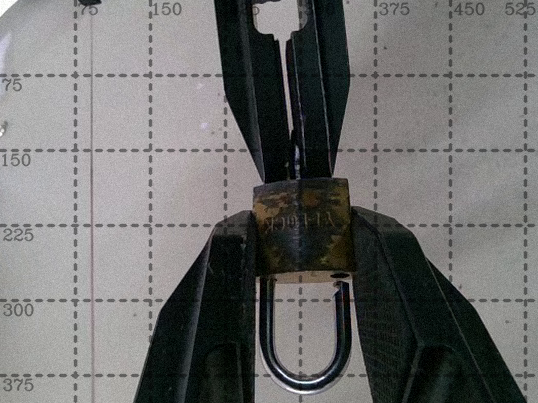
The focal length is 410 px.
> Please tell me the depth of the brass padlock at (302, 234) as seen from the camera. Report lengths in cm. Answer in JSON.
{"estimate_cm": 8.7}
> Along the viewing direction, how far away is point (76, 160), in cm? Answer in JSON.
{"estimate_cm": 30.7}
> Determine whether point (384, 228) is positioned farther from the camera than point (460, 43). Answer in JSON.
{"estimate": false}
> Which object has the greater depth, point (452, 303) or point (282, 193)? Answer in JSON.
{"estimate": "point (282, 193)"}
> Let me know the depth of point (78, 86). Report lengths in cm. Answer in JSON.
{"estimate_cm": 35.9}
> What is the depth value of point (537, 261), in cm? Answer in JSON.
{"estimate_cm": 13.1}
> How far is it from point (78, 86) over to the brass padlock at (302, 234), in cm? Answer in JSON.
{"estimate_cm": 34.4}
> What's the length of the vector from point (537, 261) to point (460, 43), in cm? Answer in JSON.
{"estimate_cm": 9.9}
